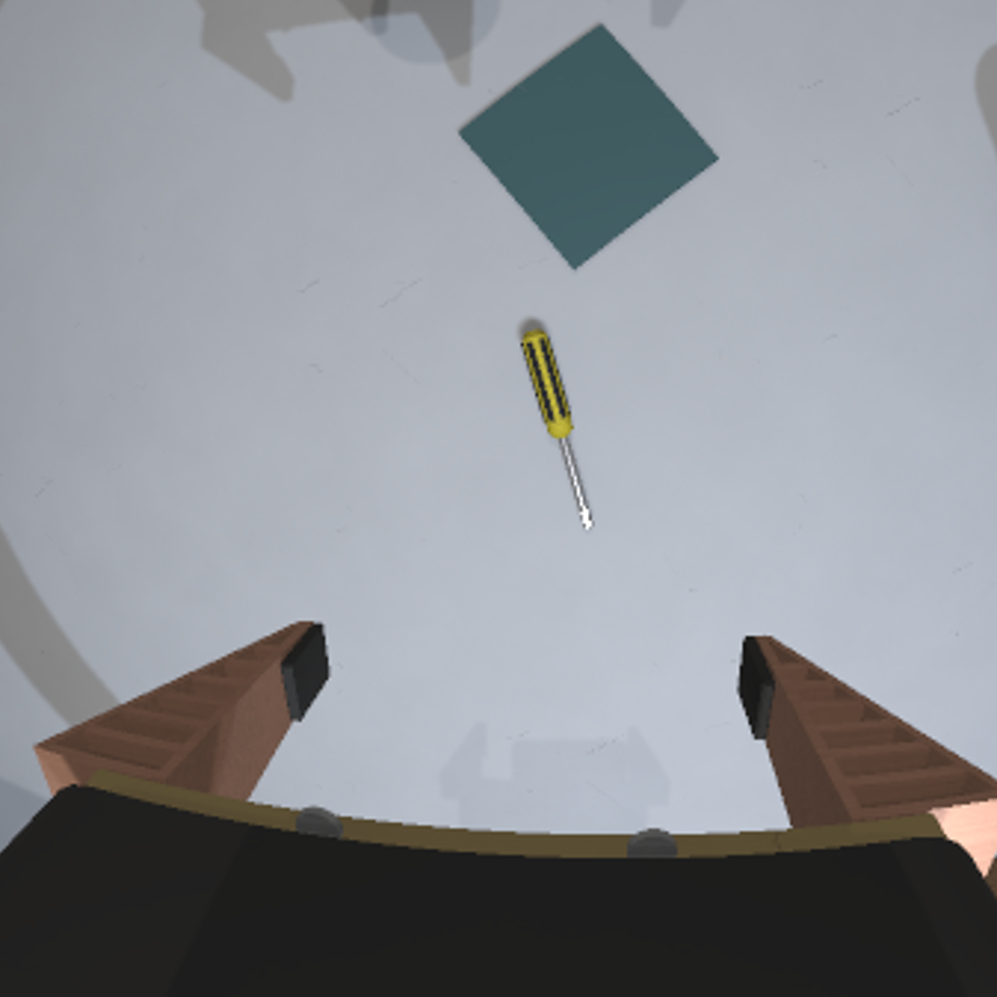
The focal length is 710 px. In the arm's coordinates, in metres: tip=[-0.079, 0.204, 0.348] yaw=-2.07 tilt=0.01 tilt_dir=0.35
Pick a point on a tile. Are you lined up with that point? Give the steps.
Tile: at (587, 146)
Going straight down, the gripper lands at: (573, 419)
Offset right in the image ≈ 0.006 m
Offset up in the image ≈ 0.143 m
Image right, in the arm's axes = (cos(yaw), sin(yaw)) = (cos(-2.07), sin(-2.07)) = (-0.479, -0.878)
Image up, in the arm's axes = (-sin(yaw), cos(yaw)) = (0.878, -0.479)
Move = offset right × image right + offset up × image up = 0.006 × (-0.479, -0.878) + 0.143 × (0.878, -0.479) = (0.123, -0.074) m
New position = tip + move = (-0.079, 0.204) + (0.123, -0.074) = (0.044, 0.130) m
Length of the move = √(0.123² + (-0.074)²) = 0.144 m
Lined up (within 0.02 m)? 0.144 ≥ 0.02, so no
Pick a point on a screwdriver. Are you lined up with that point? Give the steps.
Screwdriver: at (554, 406)
Going straight down, the gripper lands at: (573, 419)
Offset right in the image ≈ -0.009 m
Offset up in the image ≈ 0.009 m
Image right, in the arm's axes = (cos(yaw), sin(yaw)) = (cos(-2.07), sin(-2.07)) = (-0.479, -0.878)
Image up, in the arm's axes = (-sin(yaw), cos(yaw)) = (0.878, -0.479)
Move = offset right × image right + offset up × image up = -0.009 × (-0.479, -0.878) + 0.009 × (0.878, -0.479) = (0.012, 0.004) m
New position = tip + move = (-0.079, 0.204) + (0.012, 0.004) = (-0.067, 0.208) m
Length of the move = √(0.012² + 0.004²) = 0.013 m
Lined up (within 0.02 m)? 0.013 < 0.02, so yes
